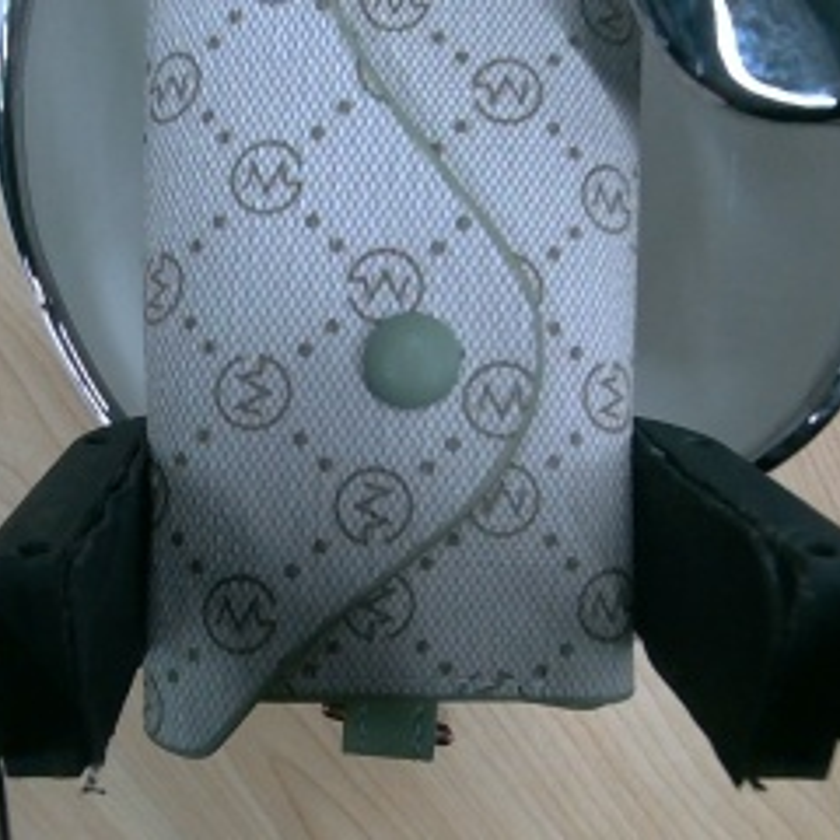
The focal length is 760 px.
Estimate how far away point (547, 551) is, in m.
0.085
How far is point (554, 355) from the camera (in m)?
0.084
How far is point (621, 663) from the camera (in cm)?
8.7
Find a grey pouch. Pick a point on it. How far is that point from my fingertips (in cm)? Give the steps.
Where the fingertips would meet: pixel (384, 463), depth ~ 11.2 cm
Grey pouch: pixel (390, 351), depth ~ 8.3 cm
Ahead = object depth - fingertip depth = 8.3 - 11.2 = -2.9 cm
Right of the fingertips ~ -0.2 cm
Down from the fingertips ~ -1.4 cm
Total distance = sqrt(ahead**2 + right**2 + down**2) = sqrt((-2.9)**2 + (-0.2)**2 + (-1.4)**2) = 3.2 cm
